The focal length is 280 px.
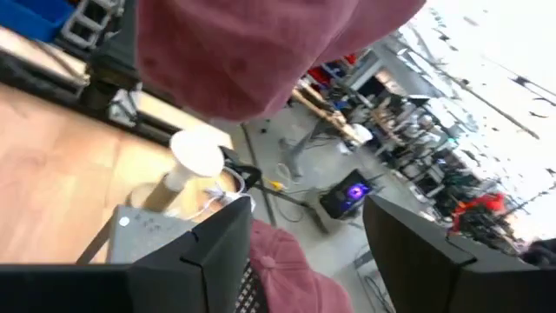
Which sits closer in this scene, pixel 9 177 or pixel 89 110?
pixel 9 177

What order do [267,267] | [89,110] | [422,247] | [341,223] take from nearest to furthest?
[422,247] → [267,267] → [89,110] → [341,223]

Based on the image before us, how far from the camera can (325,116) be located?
2772 millimetres

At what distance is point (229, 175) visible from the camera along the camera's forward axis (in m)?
0.769

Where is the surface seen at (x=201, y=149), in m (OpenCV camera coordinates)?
(-0.127, -0.014, 0.455)

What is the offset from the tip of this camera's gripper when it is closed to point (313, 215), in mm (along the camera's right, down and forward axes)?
(347, 573, 2837)

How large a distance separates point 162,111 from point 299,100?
6.434 feet

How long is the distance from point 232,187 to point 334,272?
206.0 cm

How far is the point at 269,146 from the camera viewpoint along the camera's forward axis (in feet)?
10.787

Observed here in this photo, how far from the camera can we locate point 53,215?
0.397 meters

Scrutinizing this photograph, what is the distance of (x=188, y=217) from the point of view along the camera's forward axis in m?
0.558

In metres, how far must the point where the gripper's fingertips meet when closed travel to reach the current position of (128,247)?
0.266

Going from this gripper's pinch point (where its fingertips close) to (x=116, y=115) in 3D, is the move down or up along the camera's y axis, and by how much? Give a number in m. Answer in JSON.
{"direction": "up", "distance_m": 0.110}

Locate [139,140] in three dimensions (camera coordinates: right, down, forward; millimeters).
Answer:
(-310, -41, 619)

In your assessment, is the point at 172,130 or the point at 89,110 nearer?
the point at 89,110

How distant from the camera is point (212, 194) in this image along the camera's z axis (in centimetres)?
65.1

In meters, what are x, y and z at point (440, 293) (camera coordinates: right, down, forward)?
(0.037, 0.030, 0.063)

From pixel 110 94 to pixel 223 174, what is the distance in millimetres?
321

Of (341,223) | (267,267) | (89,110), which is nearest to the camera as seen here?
(267,267)

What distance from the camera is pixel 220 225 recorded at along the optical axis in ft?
0.251

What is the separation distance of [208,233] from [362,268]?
3163mm

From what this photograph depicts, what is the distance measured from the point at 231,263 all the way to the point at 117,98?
0.619 meters

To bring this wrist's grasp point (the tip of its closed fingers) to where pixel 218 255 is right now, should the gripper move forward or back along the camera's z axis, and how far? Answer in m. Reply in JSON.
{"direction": "back", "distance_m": 0.042}

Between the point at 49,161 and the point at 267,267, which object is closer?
the point at 267,267

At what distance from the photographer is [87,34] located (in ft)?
5.833

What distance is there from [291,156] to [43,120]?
2953 mm

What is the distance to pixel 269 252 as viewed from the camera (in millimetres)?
346
